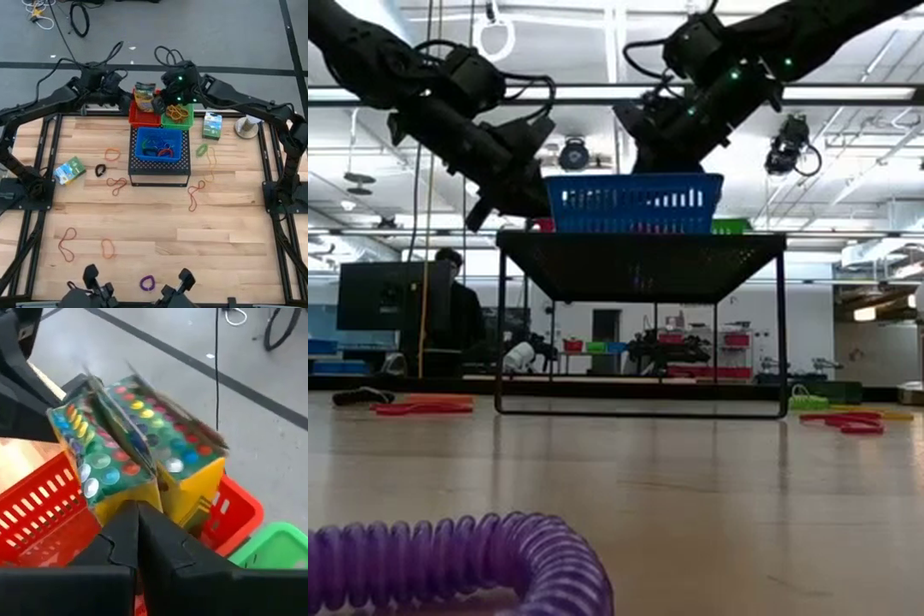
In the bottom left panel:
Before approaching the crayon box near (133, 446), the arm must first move 0 cm to the left and 2 cm up.
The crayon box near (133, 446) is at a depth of 12 cm.
